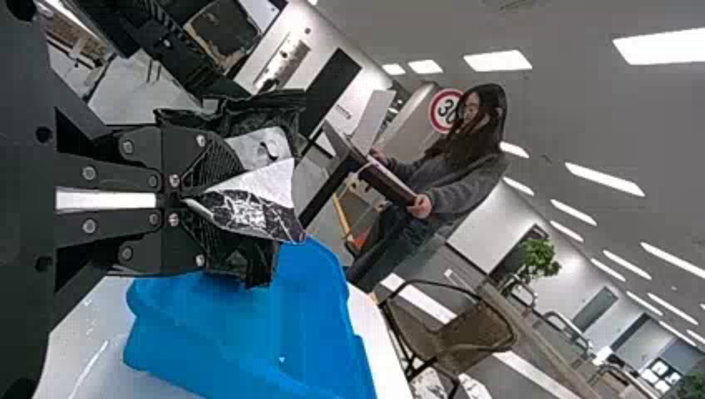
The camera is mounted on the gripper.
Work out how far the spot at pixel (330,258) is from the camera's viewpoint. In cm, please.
Around 58.9 cm.

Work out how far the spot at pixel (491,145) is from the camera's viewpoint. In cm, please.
Around 160.5 cm.

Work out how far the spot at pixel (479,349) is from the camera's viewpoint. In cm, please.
Around 156.5 cm.

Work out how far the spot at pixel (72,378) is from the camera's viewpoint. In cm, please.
Around 25.1 cm.

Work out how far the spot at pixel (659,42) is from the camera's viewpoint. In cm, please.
Around 230.9 cm.

